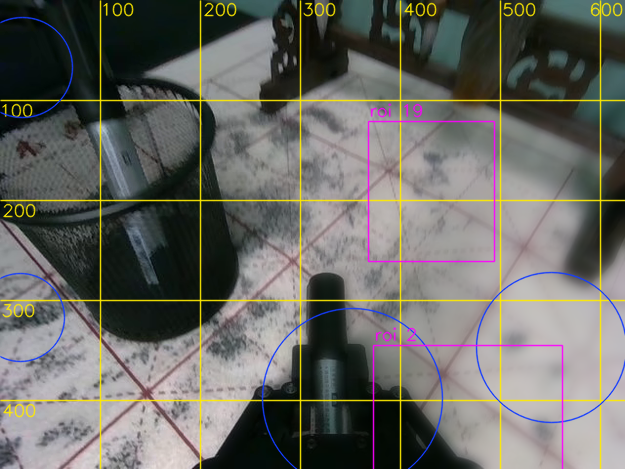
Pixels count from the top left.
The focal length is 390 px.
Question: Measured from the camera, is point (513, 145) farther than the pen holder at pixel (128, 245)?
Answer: yes

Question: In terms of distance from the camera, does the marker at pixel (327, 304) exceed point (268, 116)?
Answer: no

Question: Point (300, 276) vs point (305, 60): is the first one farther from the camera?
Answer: no

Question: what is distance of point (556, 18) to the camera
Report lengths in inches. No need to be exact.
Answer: 8 in

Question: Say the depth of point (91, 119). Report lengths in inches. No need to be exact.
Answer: 6 in

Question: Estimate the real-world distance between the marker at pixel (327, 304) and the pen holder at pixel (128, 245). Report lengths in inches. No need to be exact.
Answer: 3 in

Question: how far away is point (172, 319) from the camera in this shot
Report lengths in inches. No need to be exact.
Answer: 7 in

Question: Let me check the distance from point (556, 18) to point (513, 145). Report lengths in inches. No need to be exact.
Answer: 4 in

